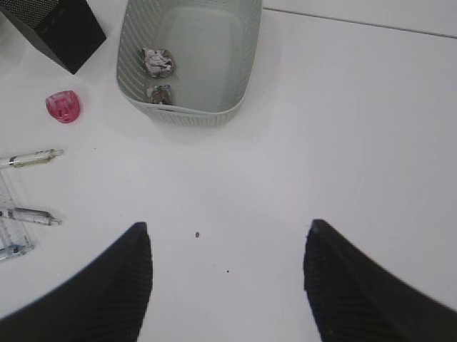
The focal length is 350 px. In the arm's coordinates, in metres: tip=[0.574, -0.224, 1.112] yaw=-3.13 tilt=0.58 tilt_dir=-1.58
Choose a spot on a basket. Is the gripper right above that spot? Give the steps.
Basket: at (210, 35)
Going straight down, the gripper lands at: (218, 215)
Gap right in the image ≈ -0.010 m
Gap up in the image ≈ 0.253 m
Image right, in the arm's axes = (cos(yaw), sin(yaw)) = (cos(-3.13), sin(-3.13)) = (-1.000, -0.012)
Image up, in the arm's axes = (-sin(yaw), cos(yaw)) = (0.012, -1.000)
Move = gap right × image right + gap up × image up = -0.010 × (-1.000, -0.012) + 0.253 × (0.012, -1.000) = (0.013, -0.253) m
New position = tip + move = (0.574, -0.224) + (0.013, -0.253) = (0.587, -0.477) m
Distance to move = √(0.013² + (-0.253)²) = 0.253 m
Lined up (within 0.02 m)? 0.253 ≥ 0.02, so no
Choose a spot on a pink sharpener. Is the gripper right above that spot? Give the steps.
Pink sharpener: at (64, 108)
Going straight down, the gripper lands at: (218, 215)
Gap right in the image ≈ -0.198 m
Gap up in the image ≈ 0.139 m
Image right, in the arm's axes = (cos(yaw), sin(yaw)) = (cos(-3.13), sin(-3.13)) = (-1.000, -0.012)
Image up, in the arm's axes = (-sin(yaw), cos(yaw)) = (0.012, -1.000)
Move = gap right × image right + gap up × image up = -0.198 × (-1.000, -0.012) + 0.139 × (0.012, -1.000) = (0.200, -0.137) m
New position = tip + move = (0.574, -0.224) + (0.200, -0.137) = (0.774, -0.361) m
Distance to move = √(0.200² + (-0.137)²) = 0.242 m
Lined up (within 0.02 m)? 0.242 ≥ 0.02, so no
